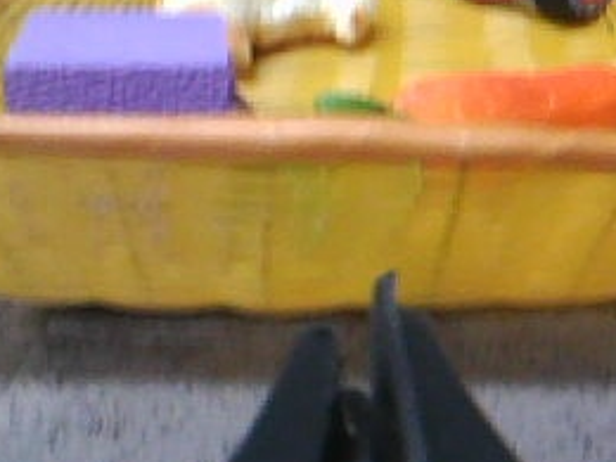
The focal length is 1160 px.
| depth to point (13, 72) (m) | 0.311 |
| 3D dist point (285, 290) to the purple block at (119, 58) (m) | 0.079 |
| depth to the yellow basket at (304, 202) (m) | 0.282 |
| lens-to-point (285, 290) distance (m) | 0.311 |
